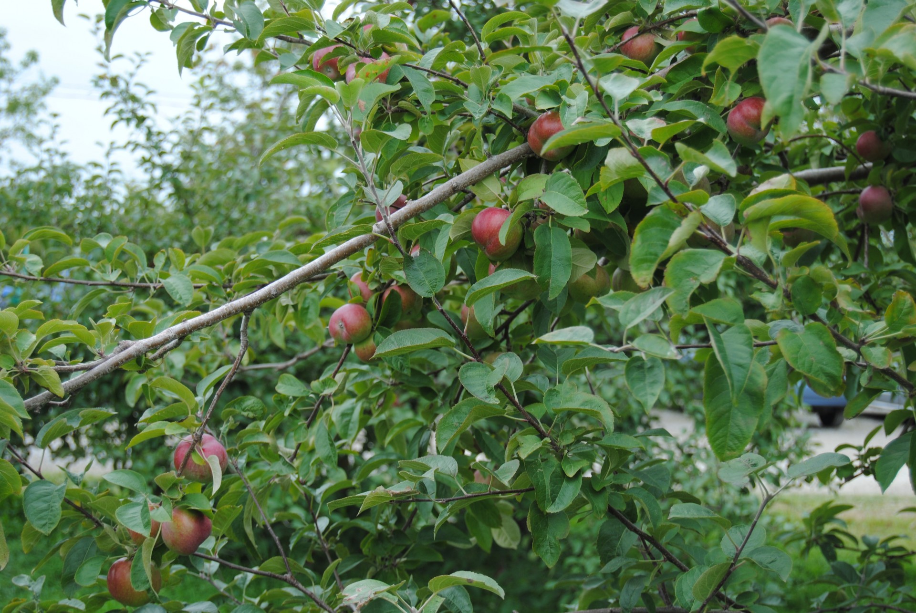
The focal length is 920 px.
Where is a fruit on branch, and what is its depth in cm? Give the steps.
Position in the image: (203, 454)
Edges: (173, 461), (227, 455)
Apparent size = sqrt((227 - 173)^2 + (461 - 455)^2) = 54 px
Actual size ≈ 6.5 cm
Depth = focal length * actual size / apparent size = 920 * 6.5 / 54 = 110.7 cm
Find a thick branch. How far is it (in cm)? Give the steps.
Position in the image: (289, 278)
Edges: (26, 407), (527, 150)
Apparent size = sqrt((527 - 26)^2 + (407 - 150)^2) = 563 px
Actual size ≈ 63.6 cm
Depth = focal length * actual size / apparent size = 920 * 63.6 / 563 = 103.9 cm
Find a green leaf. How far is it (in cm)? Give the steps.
Position in the image: (729, 411)
Edges: (714, 356), (727, 459)
Apparent size = sqrt((727 - 714)^2 + (459 - 356)^2) = 104 px
Actual size ≈ 8.8 cm
Depth = focal length * actual size / apparent size = 920 * 8.8 / 104 = 77.8 cm
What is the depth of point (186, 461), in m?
1.07
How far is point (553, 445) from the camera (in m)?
0.98
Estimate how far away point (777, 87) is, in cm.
72.0
